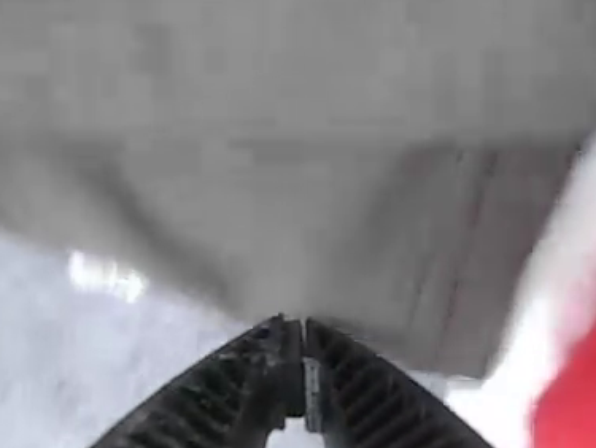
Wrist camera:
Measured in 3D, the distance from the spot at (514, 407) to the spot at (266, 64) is 8 cm.
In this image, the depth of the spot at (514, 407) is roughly 14 cm.
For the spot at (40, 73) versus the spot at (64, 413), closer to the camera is the spot at (40, 73).
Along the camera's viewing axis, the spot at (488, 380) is 14 cm out.
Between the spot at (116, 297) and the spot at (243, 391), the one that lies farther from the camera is the spot at (116, 297).
